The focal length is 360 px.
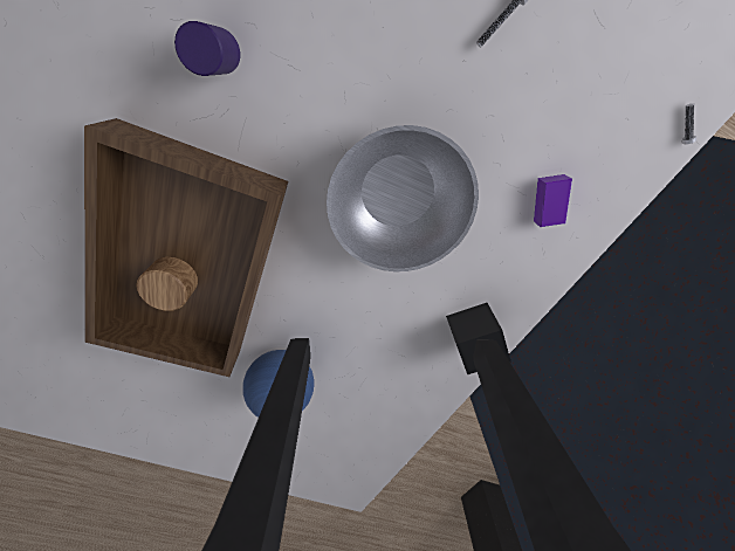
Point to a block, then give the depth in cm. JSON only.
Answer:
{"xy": [553, 200], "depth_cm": 27.6}

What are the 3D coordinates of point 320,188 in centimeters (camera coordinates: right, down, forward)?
(-3.8, -6.8, 28.0)

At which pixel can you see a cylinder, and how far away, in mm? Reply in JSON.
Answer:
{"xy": [206, 48], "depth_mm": 199}

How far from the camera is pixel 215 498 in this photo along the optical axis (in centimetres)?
161.1

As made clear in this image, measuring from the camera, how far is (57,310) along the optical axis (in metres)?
0.331

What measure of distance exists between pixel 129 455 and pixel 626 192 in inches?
23.89

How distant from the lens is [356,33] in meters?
0.229

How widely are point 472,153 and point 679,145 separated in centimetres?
15.7

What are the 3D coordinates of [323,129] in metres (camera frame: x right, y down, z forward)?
(-0.032, -0.105, 0.258)

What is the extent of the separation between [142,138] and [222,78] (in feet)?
0.220

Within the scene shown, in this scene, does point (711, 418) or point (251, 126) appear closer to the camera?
point (251, 126)

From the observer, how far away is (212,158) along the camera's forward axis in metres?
0.256

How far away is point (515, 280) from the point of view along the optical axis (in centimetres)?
32.9

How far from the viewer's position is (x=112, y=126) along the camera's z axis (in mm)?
235

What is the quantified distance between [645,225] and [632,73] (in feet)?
1.697

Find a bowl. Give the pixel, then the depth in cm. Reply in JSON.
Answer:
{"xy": [403, 198], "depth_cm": 28.2}

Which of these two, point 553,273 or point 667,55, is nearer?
point 667,55

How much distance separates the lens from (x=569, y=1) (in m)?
0.225

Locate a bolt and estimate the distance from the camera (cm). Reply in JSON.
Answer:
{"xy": [502, 18], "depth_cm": 22.2}

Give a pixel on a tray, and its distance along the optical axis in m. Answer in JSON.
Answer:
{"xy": [177, 226], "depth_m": 0.289}

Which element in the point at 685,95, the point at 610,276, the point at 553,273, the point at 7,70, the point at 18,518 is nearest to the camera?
the point at 7,70

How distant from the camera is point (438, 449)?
1.470m
